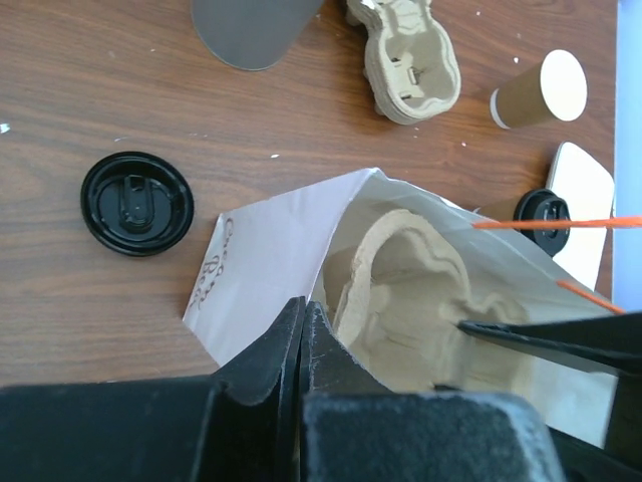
If you measured from the camera, would point (302, 114) or point (576, 450) be closer? Point (576, 450).
Can you see whether point (577, 310) or point (558, 21) is farther from the camera? That's point (558, 21).
I want to know how far point (522, 337) is from the camera. 18.3 centimeters.
Looking at this photo, would you say point (533, 376) is nearer to the camera than point (195, 140)? yes
What's the straight distance from point (302, 114) over to point (558, 21)? My estimate is 50.7 centimeters.
How much is the distance from point (522, 337) to point (576, 450)? Approximately 5.1 centimeters.
How far does point (195, 140) sit from point (533, 376)? Around 34.7 centimeters.
